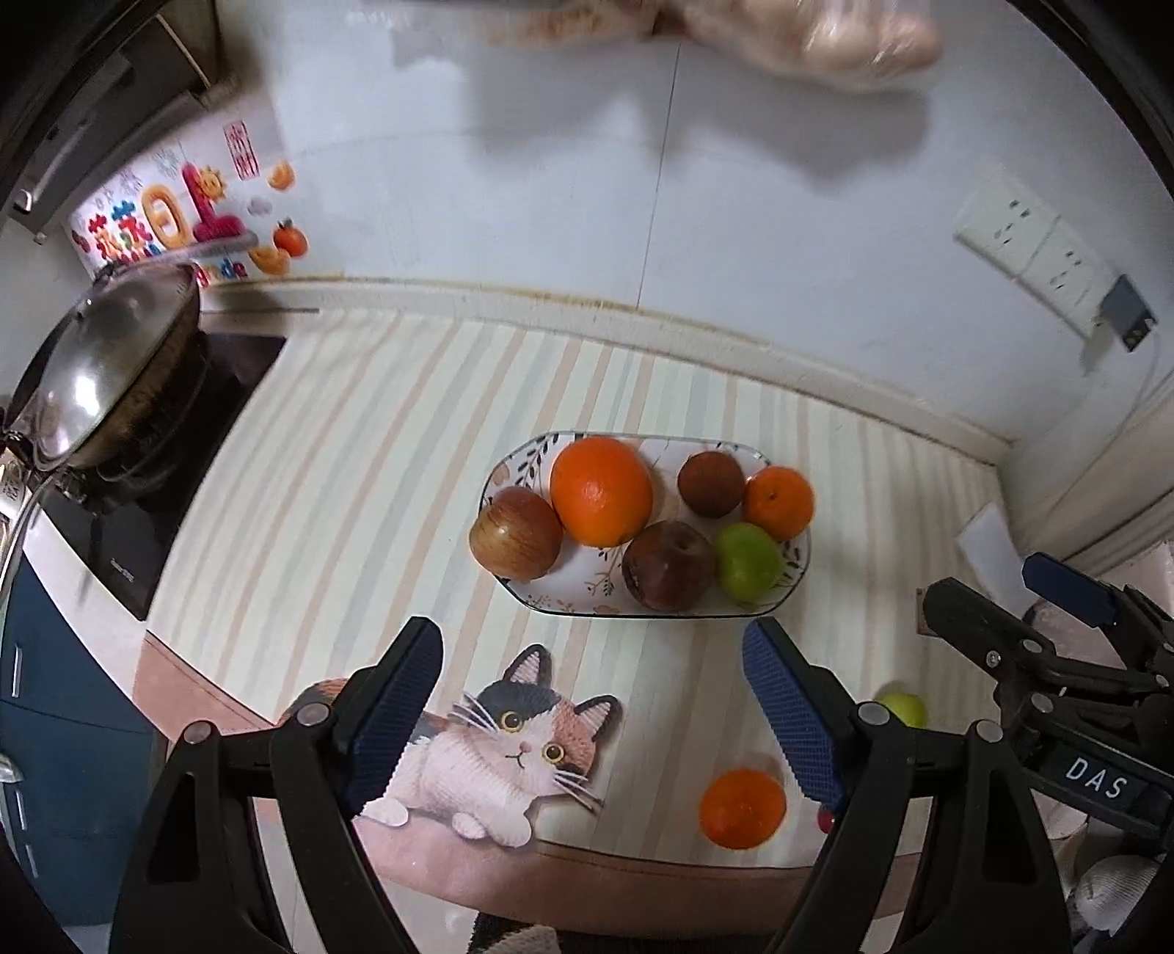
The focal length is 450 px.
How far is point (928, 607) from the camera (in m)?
0.116
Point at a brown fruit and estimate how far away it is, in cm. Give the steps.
Pixel: (711, 483)
Edge pixels: (696, 453), (727, 514)
Span in pixels = √((727 - 696)² + (514 - 453)²) = 68 px
Real span ≈ 5.5 cm
Distance from the camera = focal length × real span / span in pixels = 450 × 5.5 / 68 = 36.4 cm
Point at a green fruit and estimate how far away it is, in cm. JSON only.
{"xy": [747, 561], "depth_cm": 31.4}
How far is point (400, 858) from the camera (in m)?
0.243
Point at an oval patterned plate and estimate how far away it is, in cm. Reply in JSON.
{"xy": [579, 599], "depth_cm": 33.7}
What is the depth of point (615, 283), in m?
0.422
